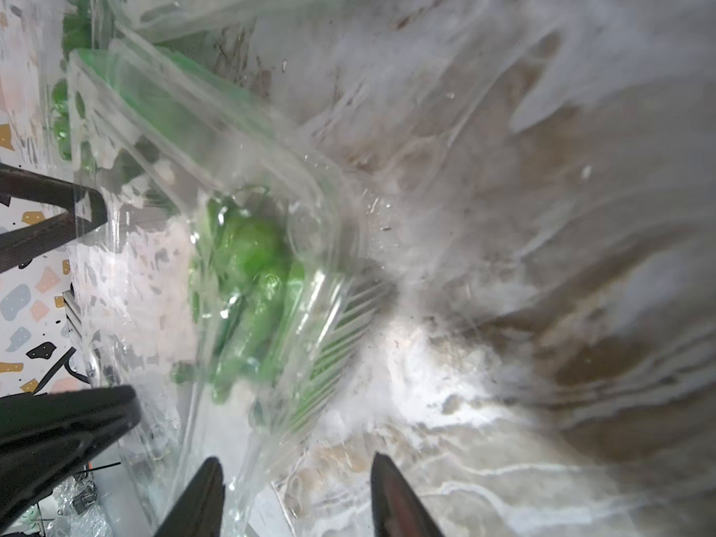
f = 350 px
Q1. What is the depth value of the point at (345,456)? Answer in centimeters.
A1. Approximately 16.0 centimeters.

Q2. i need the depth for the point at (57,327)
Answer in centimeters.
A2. It's 56.1 centimeters away.

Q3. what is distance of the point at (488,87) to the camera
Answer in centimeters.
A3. Maybe 10.4 centimeters.

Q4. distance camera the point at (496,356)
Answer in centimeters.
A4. 11.4 centimeters or so.

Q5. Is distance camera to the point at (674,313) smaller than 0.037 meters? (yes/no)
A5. no

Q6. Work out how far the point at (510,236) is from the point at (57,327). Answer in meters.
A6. The distance is about 0.759 meters.

